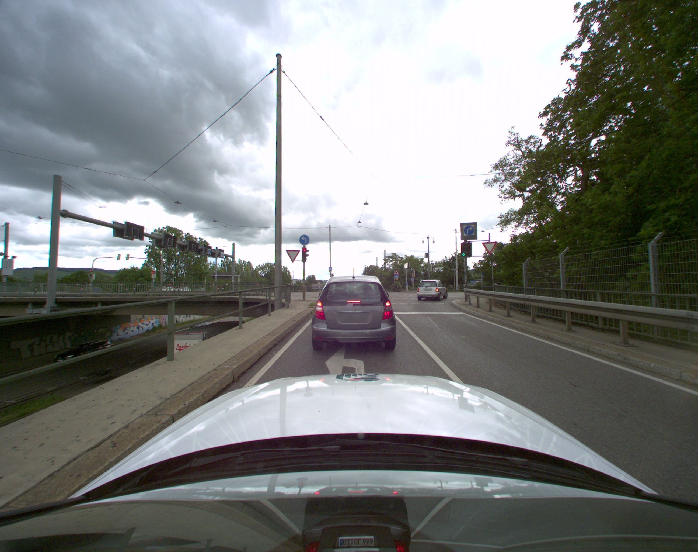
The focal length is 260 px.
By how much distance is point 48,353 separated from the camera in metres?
28.7

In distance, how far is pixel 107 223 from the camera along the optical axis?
20160 mm

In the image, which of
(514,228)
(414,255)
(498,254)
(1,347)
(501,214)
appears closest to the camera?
(498,254)

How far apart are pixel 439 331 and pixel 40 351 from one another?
138 ft

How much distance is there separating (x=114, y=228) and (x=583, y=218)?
29.7 meters

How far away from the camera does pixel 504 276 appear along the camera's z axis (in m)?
14.8

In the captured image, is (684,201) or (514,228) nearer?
(684,201)

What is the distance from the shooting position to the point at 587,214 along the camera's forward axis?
10.2m

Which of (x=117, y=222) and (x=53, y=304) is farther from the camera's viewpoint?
(x=117, y=222)

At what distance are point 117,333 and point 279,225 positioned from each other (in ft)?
135

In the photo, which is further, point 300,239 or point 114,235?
point 114,235

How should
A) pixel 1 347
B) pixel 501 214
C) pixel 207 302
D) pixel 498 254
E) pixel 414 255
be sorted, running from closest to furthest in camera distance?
pixel 498 254
pixel 207 302
pixel 501 214
pixel 1 347
pixel 414 255

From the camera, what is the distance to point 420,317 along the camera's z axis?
9.70 meters

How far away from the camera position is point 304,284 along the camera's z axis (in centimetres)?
3866

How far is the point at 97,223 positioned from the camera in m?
19.5

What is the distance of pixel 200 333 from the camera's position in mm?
19287

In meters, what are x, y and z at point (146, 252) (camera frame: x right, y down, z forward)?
(-55.17, -5.77, 69.32)

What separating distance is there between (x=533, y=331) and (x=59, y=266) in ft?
86.0

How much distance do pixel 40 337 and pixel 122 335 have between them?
10.4 meters

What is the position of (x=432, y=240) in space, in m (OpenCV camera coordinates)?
(8.88, -3.77, 29.38)

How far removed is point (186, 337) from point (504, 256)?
2244 cm

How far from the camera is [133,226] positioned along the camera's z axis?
22.3 meters

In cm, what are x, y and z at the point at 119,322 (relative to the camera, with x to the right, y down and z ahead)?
(-3388, 689, 3781)
